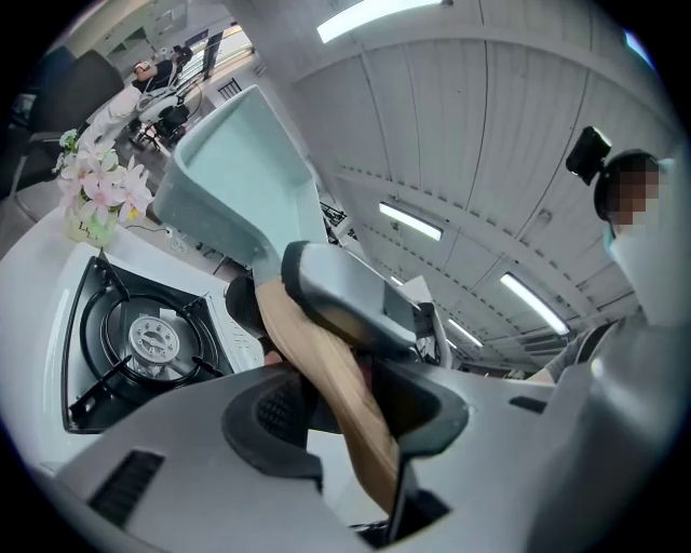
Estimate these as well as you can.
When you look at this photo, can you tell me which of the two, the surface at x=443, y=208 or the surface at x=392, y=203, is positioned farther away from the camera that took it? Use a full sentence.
Ranking the surface at x=443, y=208 and the surface at x=392, y=203 by depth, the farther comes out as the surface at x=392, y=203.
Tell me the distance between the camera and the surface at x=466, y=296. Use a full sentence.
Relative to the camera, the surface at x=466, y=296 sits at a depth of 3.26 m.
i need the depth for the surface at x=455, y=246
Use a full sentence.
The distance from the camera to the surface at x=455, y=246 is 2.51 m.
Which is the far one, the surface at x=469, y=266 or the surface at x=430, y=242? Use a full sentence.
Measured from the camera, the farther of the surface at x=469, y=266 and the surface at x=430, y=242 is the surface at x=430, y=242.
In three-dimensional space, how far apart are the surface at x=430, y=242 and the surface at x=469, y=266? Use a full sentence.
The actual distance between the surface at x=430, y=242 and the surface at x=469, y=266 is close to 0.86 m.
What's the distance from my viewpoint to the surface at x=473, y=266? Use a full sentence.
The surface at x=473, y=266 has a depth from the camera of 2.47 m.
